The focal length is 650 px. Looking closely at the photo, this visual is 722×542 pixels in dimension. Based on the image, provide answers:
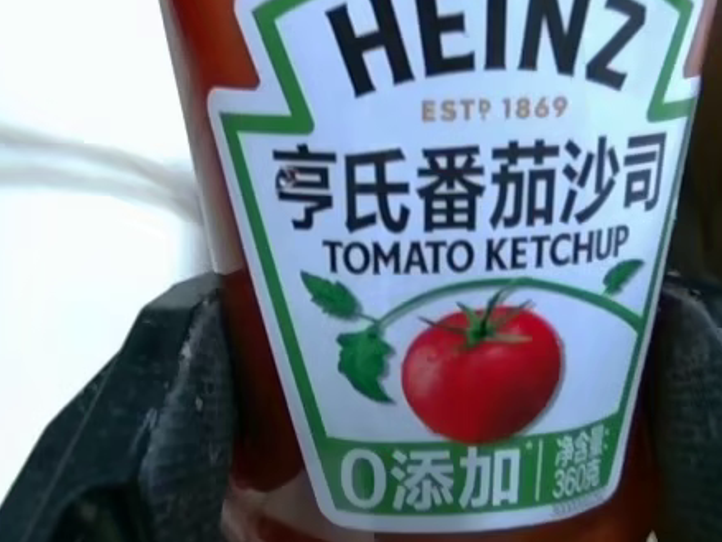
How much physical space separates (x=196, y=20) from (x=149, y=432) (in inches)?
1.52

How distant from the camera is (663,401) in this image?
0.261 feet

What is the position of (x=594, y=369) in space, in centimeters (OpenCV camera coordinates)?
(2.5, 1.1, 7.1)

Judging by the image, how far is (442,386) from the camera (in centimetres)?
6.8

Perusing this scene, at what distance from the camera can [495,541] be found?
0.252 feet

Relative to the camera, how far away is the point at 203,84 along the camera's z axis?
0.062 meters

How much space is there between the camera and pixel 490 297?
0.214ft

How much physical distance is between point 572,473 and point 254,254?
4.4cm

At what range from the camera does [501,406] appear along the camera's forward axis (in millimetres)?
69

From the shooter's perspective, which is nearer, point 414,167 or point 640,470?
point 414,167

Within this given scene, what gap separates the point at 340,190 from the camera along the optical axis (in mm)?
61

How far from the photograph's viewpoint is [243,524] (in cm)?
8.7

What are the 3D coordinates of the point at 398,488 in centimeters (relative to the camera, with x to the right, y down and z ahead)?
(0.4, 2.4, 7.4)

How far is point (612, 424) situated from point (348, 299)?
0.116 ft

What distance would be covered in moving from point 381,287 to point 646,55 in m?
0.034

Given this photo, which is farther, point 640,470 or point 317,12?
point 640,470

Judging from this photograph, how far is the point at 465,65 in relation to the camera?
0.057 meters

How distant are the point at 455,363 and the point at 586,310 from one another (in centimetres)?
1.5

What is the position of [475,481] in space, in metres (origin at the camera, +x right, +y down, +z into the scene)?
(0.013, 0.023, 0.073)
